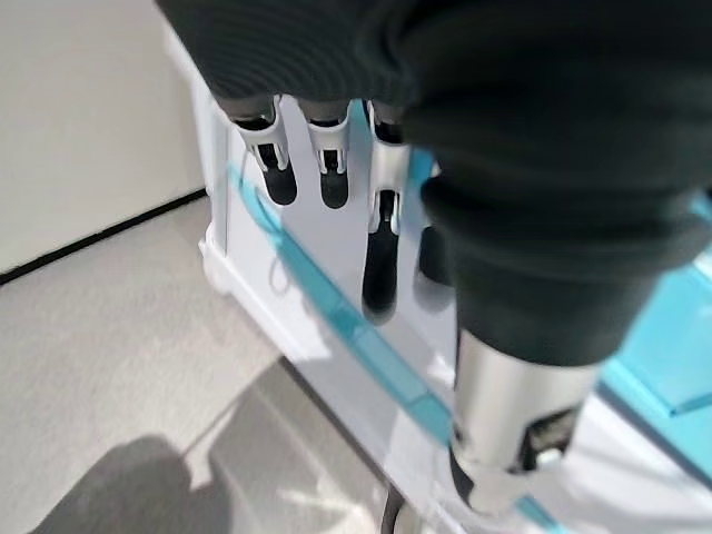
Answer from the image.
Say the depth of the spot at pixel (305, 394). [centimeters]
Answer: In this image, the depth of the spot at pixel (305, 394) is roughly 68.6 centimeters.
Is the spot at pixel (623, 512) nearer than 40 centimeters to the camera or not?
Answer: yes
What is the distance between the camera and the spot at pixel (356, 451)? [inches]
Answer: The distance between the lens and the spot at pixel (356, 451) is 27.0 inches.
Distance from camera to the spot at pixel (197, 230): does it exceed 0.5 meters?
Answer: yes
